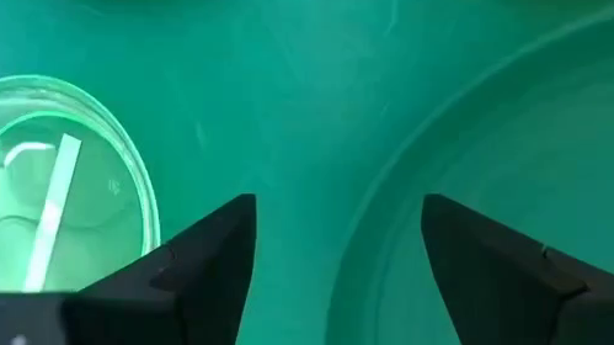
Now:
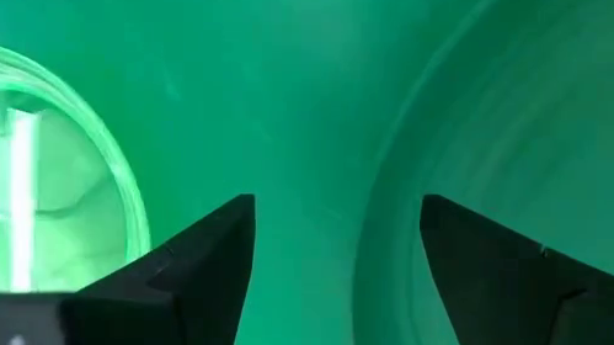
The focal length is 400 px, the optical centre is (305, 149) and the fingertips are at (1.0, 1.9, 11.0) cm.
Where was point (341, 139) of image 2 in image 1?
[335, 195]
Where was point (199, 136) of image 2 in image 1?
[218, 177]
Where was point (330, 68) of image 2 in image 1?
[334, 136]
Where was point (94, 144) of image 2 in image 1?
[128, 173]
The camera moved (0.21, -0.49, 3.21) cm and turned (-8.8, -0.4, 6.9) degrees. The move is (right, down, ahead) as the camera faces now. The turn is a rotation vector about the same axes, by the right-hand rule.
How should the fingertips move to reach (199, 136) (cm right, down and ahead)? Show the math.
In image 1: (218, 177)
Lens distortion: small
Without the rotation = (218, 177) rotated by (8.8, 0.4, -6.9) degrees = (221, 126)
Parallax in x = 221 - 199 = 22 px
Pixels from centre = 221 - 305 = -84 px
Depth = (focal length × move right - pixels from centre × move ahead) / parallax = (400 × 0.21 - (-84) × 3.21) / 22 = (84 - (-269.64)) / 22 = 353.64 / 22 = 16.1 cm
Right of the camera = (x - centre x) × depth / focal length = (199 - 305) × 16.1 / 400 = -4.3 cm
Down from the camera = (y - centre y) × depth / focal length = (136 - 149) × 16.1 / 400 = -0.5 cm
From the fingertips = (right, down, depth) - fingertips = (-4.3, -0.5, 16.1) - (1.0, 1.9, 11.0) = (-5.3, -2.4, 5.1) cm
Would closing now pinch that exact spot? no
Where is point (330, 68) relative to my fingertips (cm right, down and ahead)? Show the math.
In image 1: (334, 136)
Lens distortion: small
Without the rotation = (334, 136) rotated by (8.8, 0.4, -6.9) degrees = (332, 70)
Parallax in x = 332 - 330 = 2 px, too small to triangulate
Depth ≈ 14.0 cm
Right of the camera = (x - centre x) × depth / focal length = (330 - 305) × 14.0 / 400 = 0.9 cm
Down from the camera = (y - centre y) × depth / focal length = (68 - 149) × 14.0 / 400 = -2.8 cm
From the fingertips = (right, down, depth) - fingertips = (0.9, -2.8, 14.0) - (1.0, 1.9, 11.0) = (-0.1, -4.7, 3.0) cm
Would closing now pinch that exact spot? no
